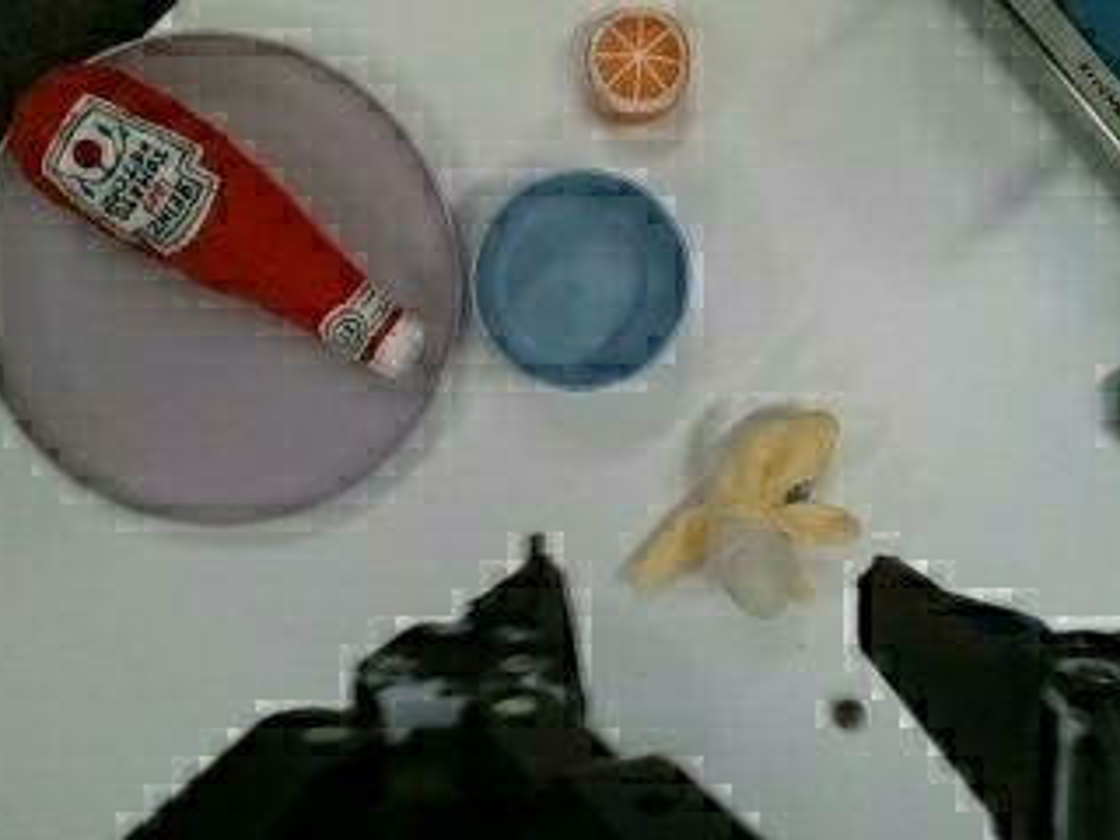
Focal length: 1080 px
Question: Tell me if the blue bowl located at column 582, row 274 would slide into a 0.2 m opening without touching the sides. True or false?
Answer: True

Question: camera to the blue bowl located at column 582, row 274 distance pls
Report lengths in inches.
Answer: Somewhere near 21.7 in.

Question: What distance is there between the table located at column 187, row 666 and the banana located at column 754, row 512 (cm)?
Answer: Close to 30.5 cm.

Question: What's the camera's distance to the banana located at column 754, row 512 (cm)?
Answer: About 55.1 cm from the camera.

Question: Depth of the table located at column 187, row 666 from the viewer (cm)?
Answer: Around 56.4 cm.

